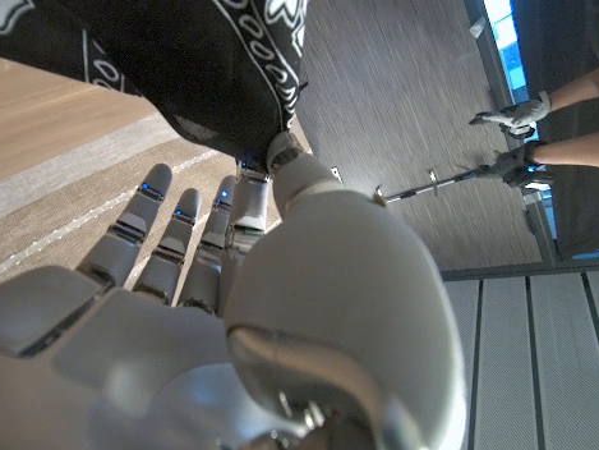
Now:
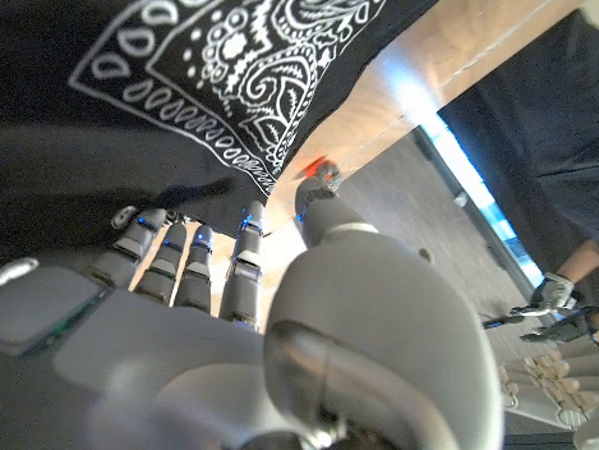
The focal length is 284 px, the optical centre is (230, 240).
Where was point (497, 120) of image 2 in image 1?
out of view
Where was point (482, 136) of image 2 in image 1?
out of view
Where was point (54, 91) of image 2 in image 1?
out of view
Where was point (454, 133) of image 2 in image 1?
out of view
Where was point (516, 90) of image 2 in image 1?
out of view
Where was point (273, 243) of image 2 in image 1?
hidden
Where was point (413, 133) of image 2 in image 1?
out of view
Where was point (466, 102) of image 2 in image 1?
out of view
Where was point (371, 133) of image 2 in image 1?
out of view
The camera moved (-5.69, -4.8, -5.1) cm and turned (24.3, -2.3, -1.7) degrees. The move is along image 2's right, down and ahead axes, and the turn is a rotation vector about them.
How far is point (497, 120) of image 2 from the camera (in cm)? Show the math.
Same point in image 1: out of view, so can't triangulate
Depth ≈ 95.4 cm
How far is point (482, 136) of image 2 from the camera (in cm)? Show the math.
Same point in image 1: out of view, so can't triangulate
Depth ≈ 129.7 cm
